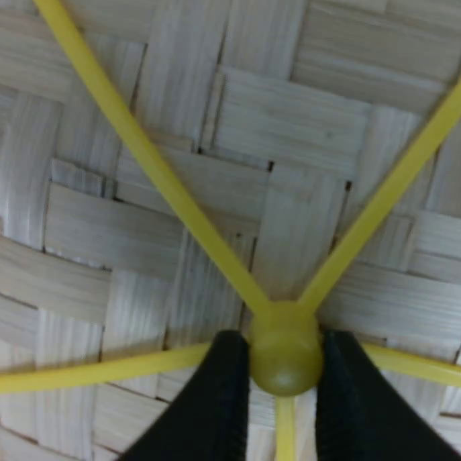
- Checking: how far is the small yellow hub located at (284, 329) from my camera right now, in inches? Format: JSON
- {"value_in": 4}
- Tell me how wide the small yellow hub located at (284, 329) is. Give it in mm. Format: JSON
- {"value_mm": 13}
